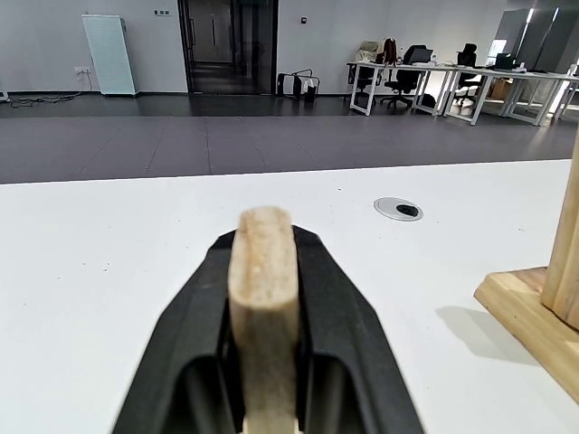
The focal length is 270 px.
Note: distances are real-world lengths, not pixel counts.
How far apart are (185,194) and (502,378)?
0.330 m

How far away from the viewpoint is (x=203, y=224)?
0.282 metres

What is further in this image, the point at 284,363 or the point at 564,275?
the point at 564,275

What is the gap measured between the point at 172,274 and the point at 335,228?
6.46 inches

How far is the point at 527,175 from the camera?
1.523 feet

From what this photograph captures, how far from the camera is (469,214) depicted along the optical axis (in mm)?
335

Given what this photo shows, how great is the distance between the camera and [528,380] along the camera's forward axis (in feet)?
0.533

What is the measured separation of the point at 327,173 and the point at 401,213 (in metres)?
0.136

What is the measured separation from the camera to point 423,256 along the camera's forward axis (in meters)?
0.262

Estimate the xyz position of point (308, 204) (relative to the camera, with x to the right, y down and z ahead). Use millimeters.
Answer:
(25, -29, 331)

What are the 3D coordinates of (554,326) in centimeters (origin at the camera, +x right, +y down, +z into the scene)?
(16.7, 6.2, 17.0)

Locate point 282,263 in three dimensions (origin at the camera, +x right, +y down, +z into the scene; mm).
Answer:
(-1, 8, 64)

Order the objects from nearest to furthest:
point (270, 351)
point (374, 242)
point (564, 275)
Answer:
1. point (270, 351)
2. point (564, 275)
3. point (374, 242)

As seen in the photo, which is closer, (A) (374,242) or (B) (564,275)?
(B) (564,275)

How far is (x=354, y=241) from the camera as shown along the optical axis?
0.274 metres

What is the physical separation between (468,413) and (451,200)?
0.940 ft

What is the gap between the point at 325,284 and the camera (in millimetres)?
63

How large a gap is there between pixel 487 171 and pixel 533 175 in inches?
3.07

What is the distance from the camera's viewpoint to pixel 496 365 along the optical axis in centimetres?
17.0

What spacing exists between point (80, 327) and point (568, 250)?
0.307 metres

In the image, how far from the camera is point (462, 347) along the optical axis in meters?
0.180

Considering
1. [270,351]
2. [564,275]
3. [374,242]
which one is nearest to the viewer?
[270,351]

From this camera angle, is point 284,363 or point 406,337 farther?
point 406,337
